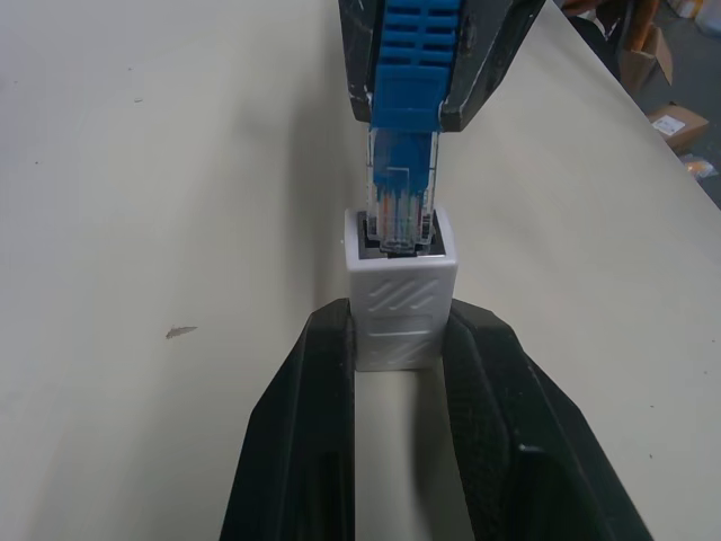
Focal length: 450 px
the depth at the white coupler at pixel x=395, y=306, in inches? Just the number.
3.4
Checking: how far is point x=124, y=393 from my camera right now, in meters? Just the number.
0.099
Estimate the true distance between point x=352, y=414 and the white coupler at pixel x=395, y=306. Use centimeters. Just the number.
2.7
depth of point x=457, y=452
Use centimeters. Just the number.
7.8
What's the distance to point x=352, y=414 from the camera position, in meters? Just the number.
0.064
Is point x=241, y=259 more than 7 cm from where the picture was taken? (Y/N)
Y
